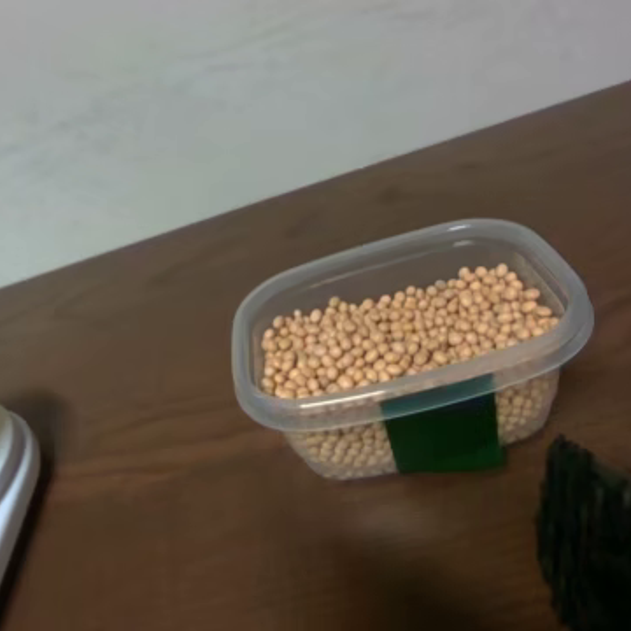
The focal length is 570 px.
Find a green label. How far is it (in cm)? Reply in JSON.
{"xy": [444, 437], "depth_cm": 25.0}
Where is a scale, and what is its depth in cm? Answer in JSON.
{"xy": [2, 474], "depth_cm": 33.3}
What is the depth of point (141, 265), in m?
0.58
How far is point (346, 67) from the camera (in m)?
0.54
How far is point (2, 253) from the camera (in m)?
0.63
